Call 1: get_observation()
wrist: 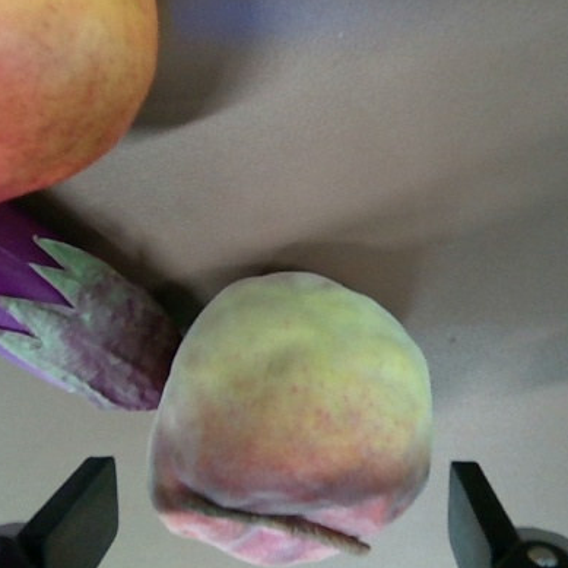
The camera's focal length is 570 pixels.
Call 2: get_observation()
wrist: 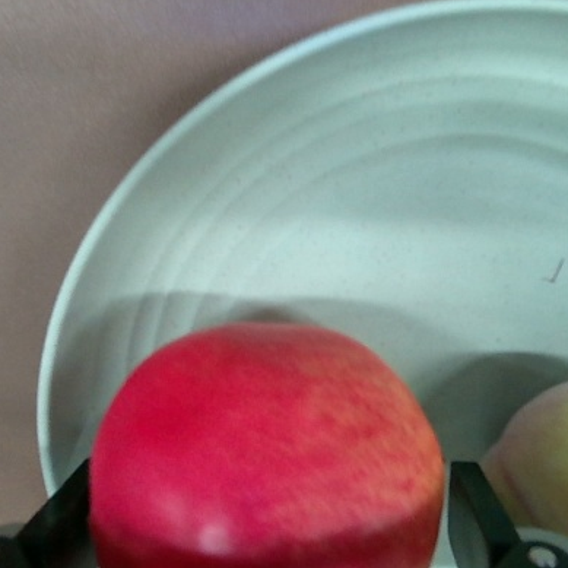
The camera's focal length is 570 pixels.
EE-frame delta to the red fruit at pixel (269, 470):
left by 0.0 cm / up by 2.7 cm / back by 5.3 cm
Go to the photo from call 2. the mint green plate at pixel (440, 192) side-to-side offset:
right by 4.2 cm
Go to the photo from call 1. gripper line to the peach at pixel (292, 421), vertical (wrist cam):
up by 3.2 cm
